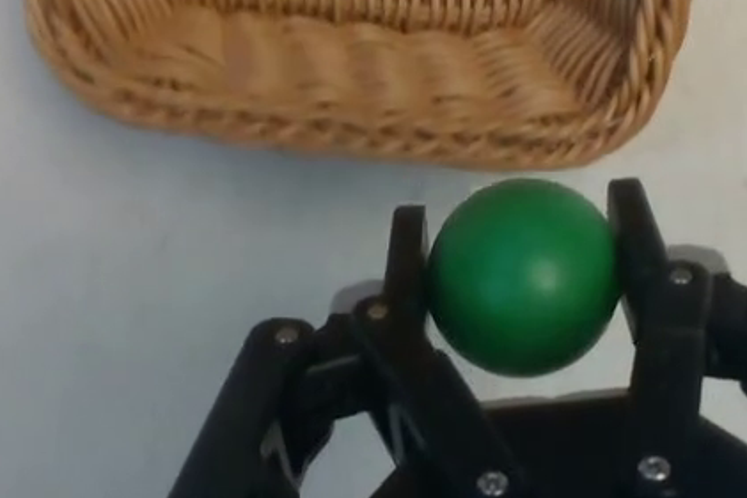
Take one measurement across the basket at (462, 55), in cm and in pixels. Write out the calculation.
True size ≈ 18.4 cm
Edge pixels: (45, 57), (673, 57)
Apparent size = 673 − 45 = 628 px
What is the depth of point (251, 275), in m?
0.42
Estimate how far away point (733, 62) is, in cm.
38.5
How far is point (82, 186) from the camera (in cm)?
40.1
